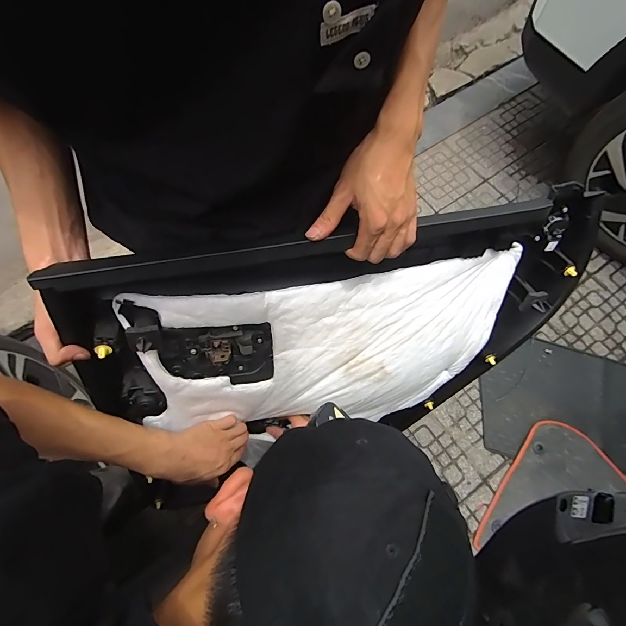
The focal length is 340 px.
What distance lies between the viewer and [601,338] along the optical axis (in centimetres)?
129.3

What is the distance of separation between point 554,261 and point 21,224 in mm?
751

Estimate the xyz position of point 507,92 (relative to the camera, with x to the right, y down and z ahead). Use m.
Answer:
(0.987, -1.122, 1.718)

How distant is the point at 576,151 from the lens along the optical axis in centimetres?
140.2

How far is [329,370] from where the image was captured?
52.7 centimetres

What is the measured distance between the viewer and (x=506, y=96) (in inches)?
67.78

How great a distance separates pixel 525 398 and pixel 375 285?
3.452 feet

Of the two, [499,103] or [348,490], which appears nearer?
[348,490]

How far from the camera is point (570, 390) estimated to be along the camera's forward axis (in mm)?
1210

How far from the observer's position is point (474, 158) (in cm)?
161.8

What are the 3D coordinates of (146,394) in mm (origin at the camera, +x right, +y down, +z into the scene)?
(-229, 112, 467)

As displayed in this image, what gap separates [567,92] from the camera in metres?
1.188

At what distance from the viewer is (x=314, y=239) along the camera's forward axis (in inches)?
14.57

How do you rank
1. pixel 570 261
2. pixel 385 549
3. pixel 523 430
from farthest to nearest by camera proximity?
pixel 523 430 → pixel 570 261 → pixel 385 549

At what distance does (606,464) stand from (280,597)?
1.404 metres

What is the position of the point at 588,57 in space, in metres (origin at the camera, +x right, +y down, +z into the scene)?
(0.884, -0.818, 1.084)

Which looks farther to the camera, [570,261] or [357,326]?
[570,261]

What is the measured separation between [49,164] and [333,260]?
34.8 centimetres

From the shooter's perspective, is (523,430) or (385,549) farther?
(523,430)

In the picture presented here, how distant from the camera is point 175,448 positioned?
442 millimetres

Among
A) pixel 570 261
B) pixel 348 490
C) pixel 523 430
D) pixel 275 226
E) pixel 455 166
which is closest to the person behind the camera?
pixel 348 490

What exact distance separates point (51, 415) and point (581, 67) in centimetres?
166.2

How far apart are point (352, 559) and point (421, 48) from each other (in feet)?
1.335
